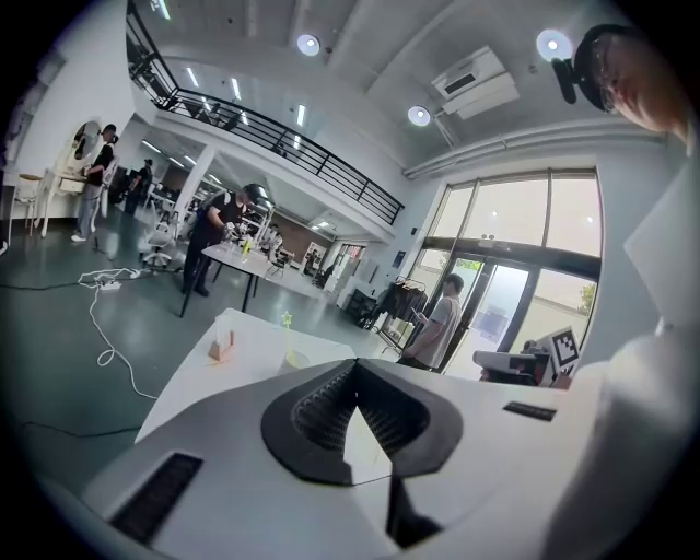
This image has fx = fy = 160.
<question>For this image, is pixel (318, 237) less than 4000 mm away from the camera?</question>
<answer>no</answer>
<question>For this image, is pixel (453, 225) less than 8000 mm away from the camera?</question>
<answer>yes</answer>
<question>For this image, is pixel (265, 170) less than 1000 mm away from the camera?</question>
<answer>no</answer>
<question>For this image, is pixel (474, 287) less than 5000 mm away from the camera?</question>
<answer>yes</answer>
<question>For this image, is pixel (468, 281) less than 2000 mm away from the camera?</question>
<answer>no</answer>
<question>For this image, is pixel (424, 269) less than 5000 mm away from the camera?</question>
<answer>yes</answer>
